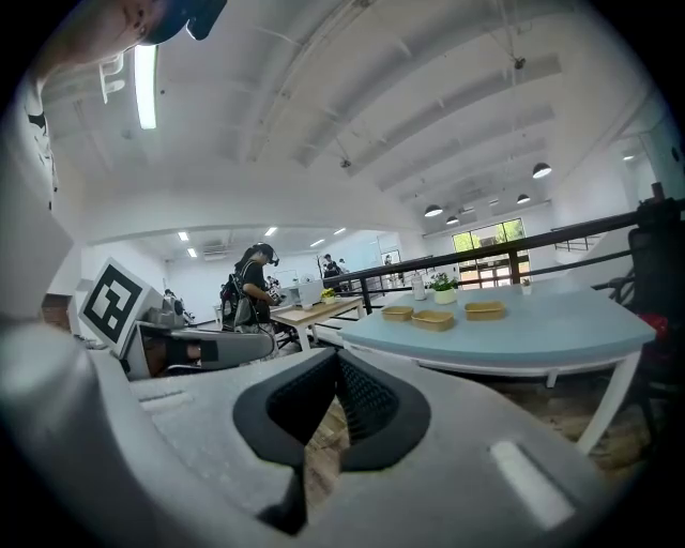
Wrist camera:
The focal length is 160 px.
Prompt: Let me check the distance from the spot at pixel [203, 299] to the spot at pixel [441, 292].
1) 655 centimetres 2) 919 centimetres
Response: 1) 655 centimetres

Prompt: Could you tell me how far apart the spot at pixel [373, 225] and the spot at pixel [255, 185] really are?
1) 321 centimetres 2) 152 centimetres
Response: 1) 321 centimetres

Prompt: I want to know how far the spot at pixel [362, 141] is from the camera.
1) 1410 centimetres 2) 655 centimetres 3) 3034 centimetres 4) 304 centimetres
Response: 4) 304 centimetres

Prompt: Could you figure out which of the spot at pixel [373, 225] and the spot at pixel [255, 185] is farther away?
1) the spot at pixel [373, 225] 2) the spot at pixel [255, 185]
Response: 1) the spot at pixel [373, 225]

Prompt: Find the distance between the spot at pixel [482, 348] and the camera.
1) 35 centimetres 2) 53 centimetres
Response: 1) 35 centimetres

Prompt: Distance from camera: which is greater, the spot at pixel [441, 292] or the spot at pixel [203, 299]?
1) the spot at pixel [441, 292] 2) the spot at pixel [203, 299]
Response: 2) the spot at pixel [203, 299]

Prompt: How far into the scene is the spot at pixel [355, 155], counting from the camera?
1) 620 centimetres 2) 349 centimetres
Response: 2) 349 centimetres

